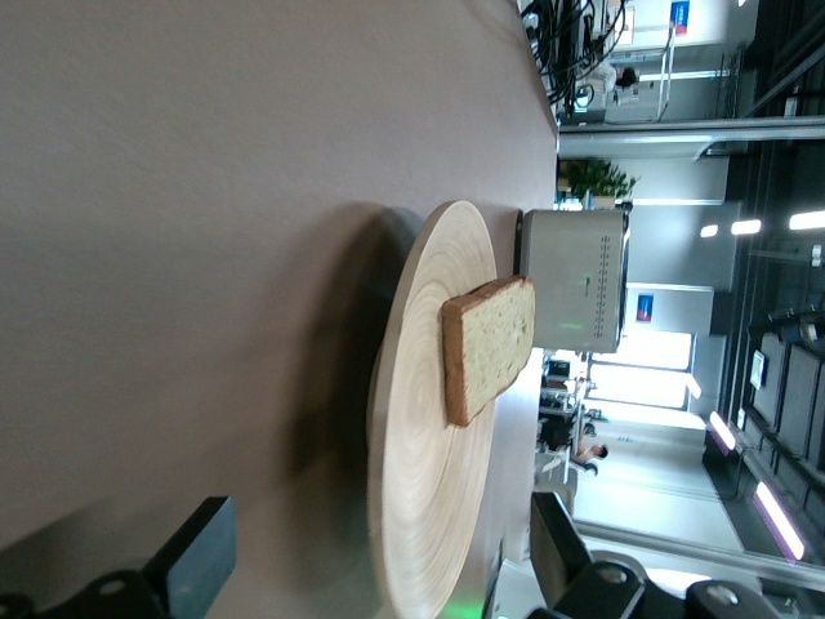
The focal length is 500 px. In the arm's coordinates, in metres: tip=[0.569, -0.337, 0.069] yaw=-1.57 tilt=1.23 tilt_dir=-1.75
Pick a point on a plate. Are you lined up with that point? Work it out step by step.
Plate: at (432, 427)
Spot straight below the gripper: (207, 466)
Offset right in the image ≈ 0.215 m
Offset up in the image ≈ -0.086 m, after correcting for the viewing angle (in raw pixels, the point is above the landing spot)
Image right, in the arm's axes = (cos(yaw), sin(yaw)) = (cos(-1.57), sin(-1.57)) = (0.001, -1.000)
Image up, in the arm's axes = (-sin(yaw), cos(yaw)) = (1.000, 0.001)
Move = offset right × image right + offset up × image up = 0.215 × (0.001, -1.000) + (-0.086) × (1.000, 0.001) = (-0.086, -0.215) m
Target = tip + move = (0.569, -0.337) + (-0.086, -0.215) = (0.483, -0.552) m
Distance to move = √((-0.086)² + (-0.215)²) = 0.232 m
Lined up (within 0.02 m)? 0.232 ≥ 0.02, so no
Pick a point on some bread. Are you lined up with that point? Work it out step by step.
Bread: at (490, 346)
Spot straight below the gripper: (207, 466)
Offset right in the image ≈ 0.285 m
Offset up in the image ≈ -0.037 m, after correcting for the viewing angle (in raw pixels, the point is above the landing spot)
Image right, in the arm's axes = (cos(yaw), sin(yaw)) = (cos(-1.57), sin(-1.57)) = (0.001, -1.000)
Image up, in the arm's axes = (-sin(yaw), cos(yaw)) = (1.000, 0.001)
Move = offset right × image right + offset up × image up = 0.285 × (0.001, -1.000) + (-0.037) × (1.000, 0.001) = (-0.037, -0.285) m
Target = tip + move = (0.569, -0.337) + (-0.037, -0.285) = (0.532, -0.622) m
Distance to move = √((-0.037)² + (-0.285)²) = 0.287 m
Lined up (within 0.02 m)? 0.287 ≥ 0.02, so no
